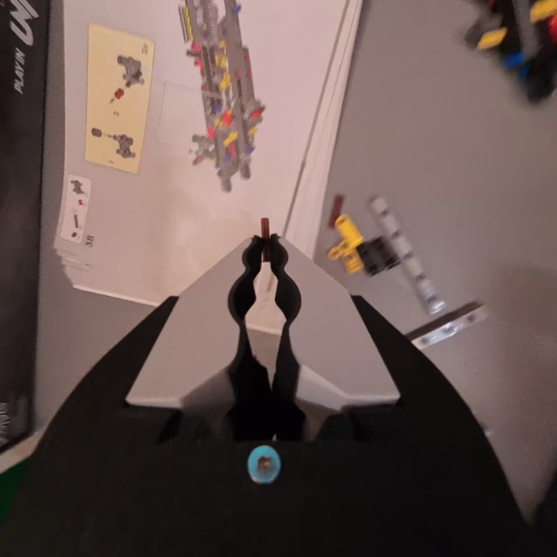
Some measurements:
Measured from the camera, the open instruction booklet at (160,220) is 8.3 in away.
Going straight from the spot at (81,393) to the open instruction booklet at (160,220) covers 6.7 in.
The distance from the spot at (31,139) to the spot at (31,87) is 1.5 in.
